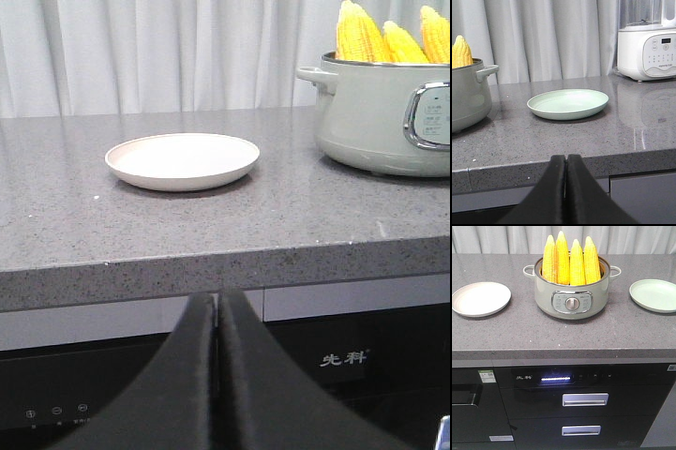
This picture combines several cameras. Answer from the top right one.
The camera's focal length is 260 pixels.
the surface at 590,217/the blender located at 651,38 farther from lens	blender located at 651,38
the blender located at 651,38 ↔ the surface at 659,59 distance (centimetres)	7
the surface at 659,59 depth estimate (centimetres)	83
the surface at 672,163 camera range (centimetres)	44
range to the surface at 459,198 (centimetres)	44
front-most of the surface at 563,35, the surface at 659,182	surface at 659,182
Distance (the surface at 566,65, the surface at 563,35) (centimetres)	12
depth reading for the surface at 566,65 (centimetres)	104
